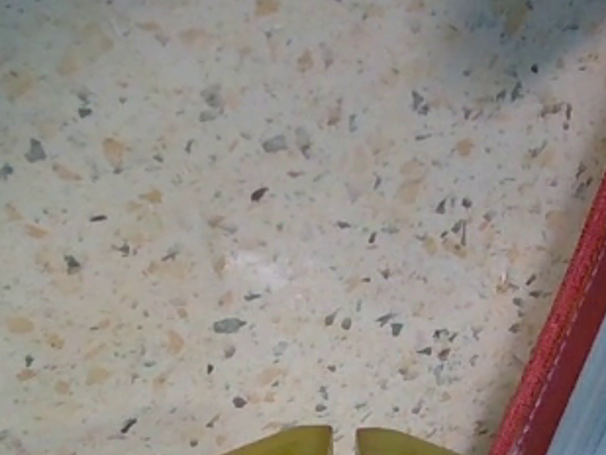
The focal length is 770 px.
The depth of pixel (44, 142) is 0.09m.
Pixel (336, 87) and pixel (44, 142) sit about 0.04m from each other.
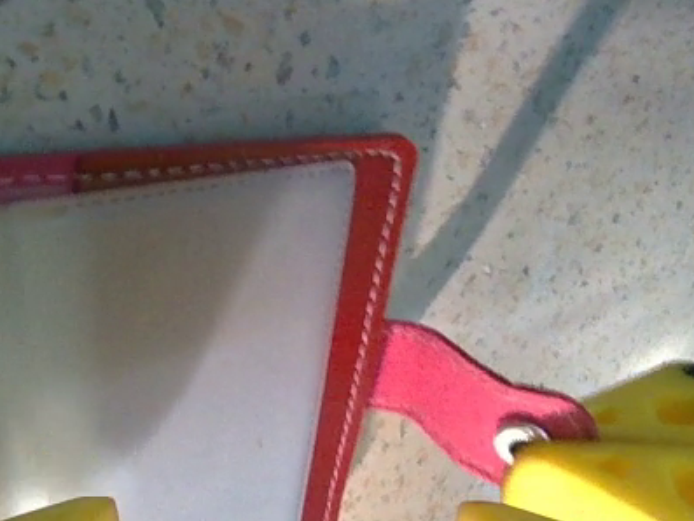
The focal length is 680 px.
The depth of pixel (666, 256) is 0.26m.
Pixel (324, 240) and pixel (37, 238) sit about 0.05m from each other.
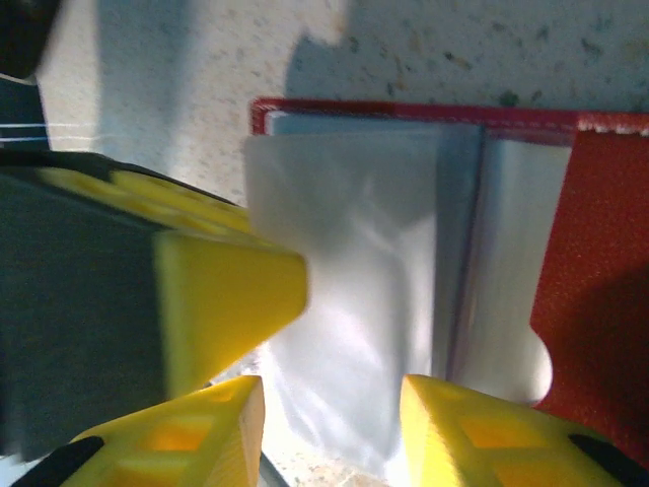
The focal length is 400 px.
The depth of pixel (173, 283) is 0.08m.
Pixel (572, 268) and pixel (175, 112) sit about 0.19m from each other.
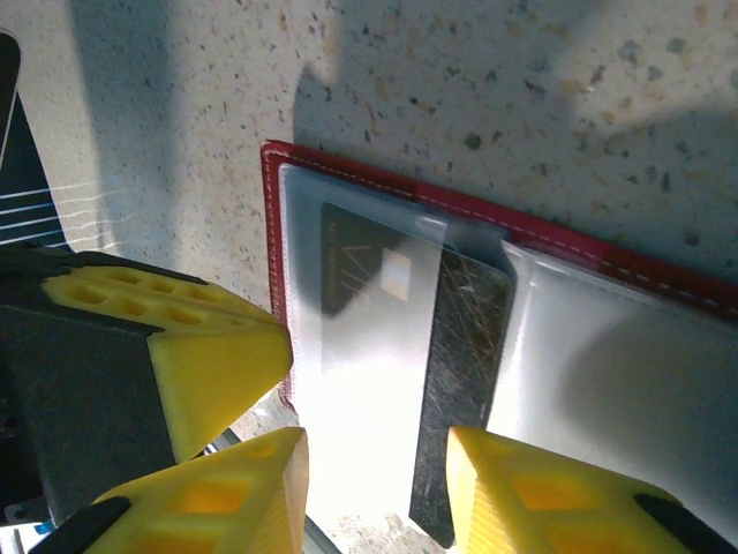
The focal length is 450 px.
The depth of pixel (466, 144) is 0.09m.
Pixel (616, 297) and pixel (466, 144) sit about 0.04m from each other.
